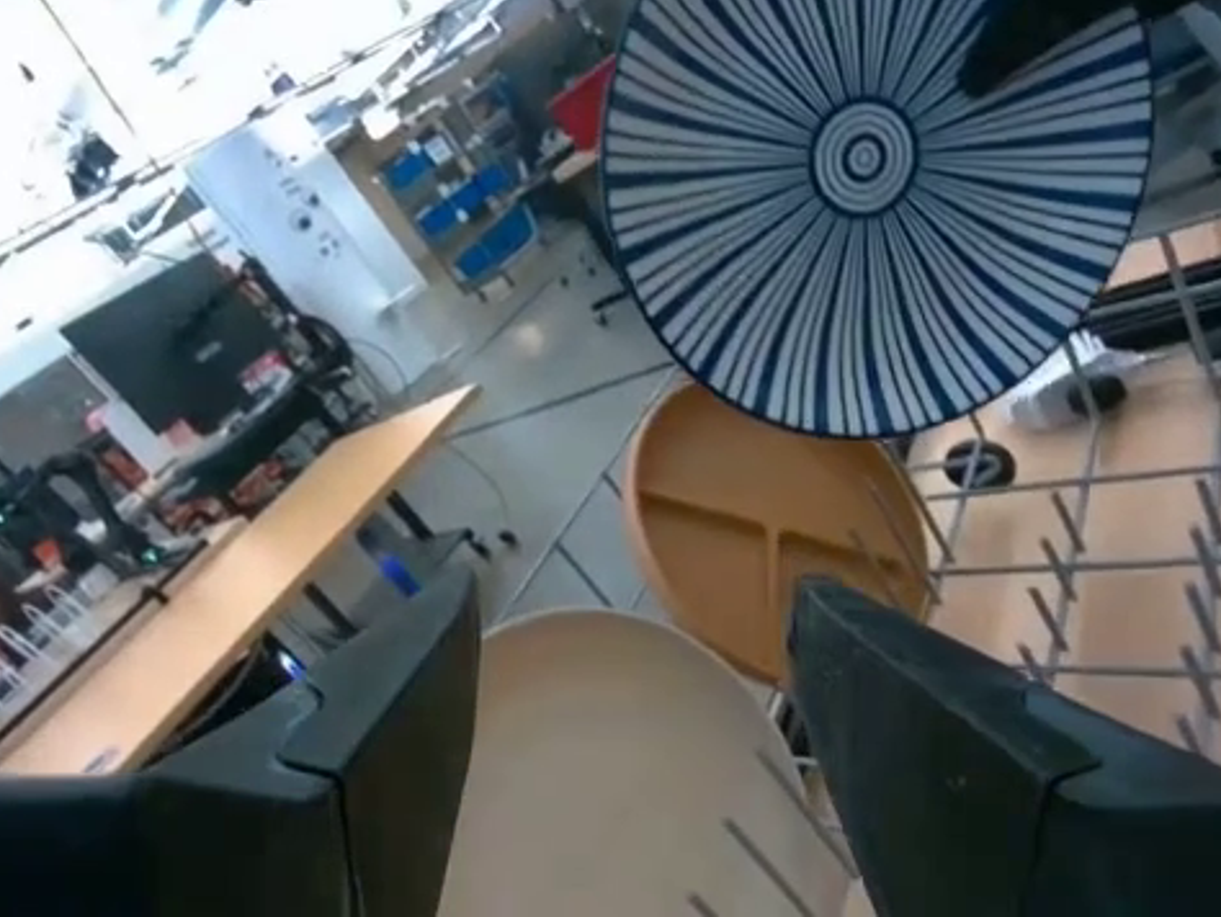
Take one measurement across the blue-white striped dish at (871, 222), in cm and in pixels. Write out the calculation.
True span ~ 19.9 cm
Edges: (609, 213), (1134, 213)
Apparent span = 1134 - 609 = 525 px
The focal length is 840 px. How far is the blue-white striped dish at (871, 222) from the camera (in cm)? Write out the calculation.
Depth = focal length * true span / apparent span = 840 * 19.9 / 525 = 31.8 cm
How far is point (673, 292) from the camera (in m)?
0.331
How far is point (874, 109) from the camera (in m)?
0.315
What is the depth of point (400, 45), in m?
4.766
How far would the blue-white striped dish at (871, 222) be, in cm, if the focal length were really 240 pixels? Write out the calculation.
Depth = focal length * true span / apparent span = 240 * 19.9 / 525 = 9.1 cm
